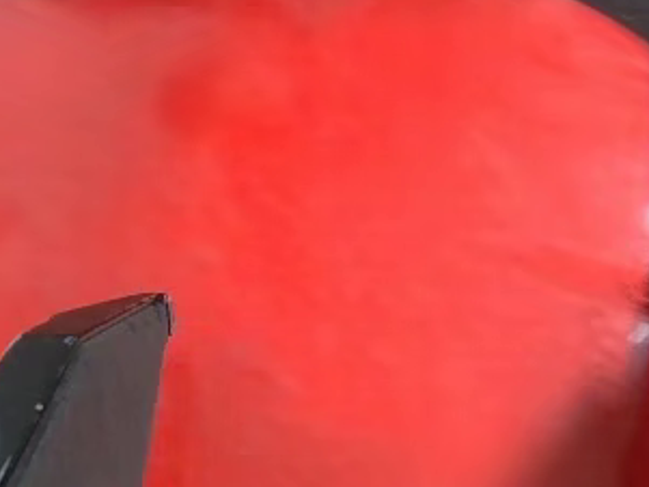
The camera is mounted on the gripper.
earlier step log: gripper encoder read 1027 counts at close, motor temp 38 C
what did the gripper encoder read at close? 1027 counts
What's the depth of the spot at x=632, y=192 in this frame? 13.0 cm
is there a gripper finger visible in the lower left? yes, there is
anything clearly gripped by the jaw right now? can't tell from this view
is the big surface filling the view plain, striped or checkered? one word plain
I want to know how far the spot at x=255, y=227 is from the camera. 12.8 cm
